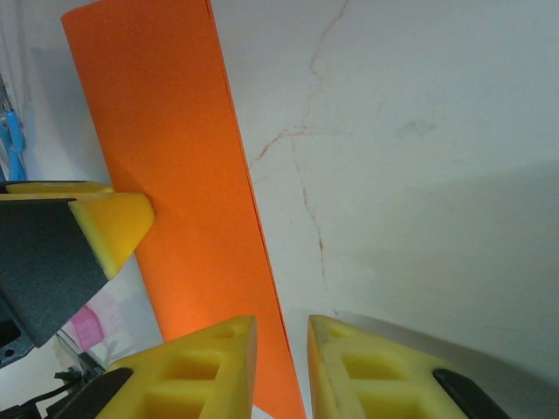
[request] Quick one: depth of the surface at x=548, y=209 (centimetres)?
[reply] 6.3 cm
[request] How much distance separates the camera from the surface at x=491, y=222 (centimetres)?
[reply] 7.0 cm
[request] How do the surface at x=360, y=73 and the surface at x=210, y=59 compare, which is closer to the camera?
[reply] The surface at x=360, y=73
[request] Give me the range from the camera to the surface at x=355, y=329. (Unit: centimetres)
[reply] 8.1 cm
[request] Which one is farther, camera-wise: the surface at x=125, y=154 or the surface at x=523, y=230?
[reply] The surface at x=125, y=154
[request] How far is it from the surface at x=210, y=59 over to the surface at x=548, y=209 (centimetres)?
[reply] 10.1 cm
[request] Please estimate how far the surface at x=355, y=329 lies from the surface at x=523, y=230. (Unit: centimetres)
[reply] 4.1 cm
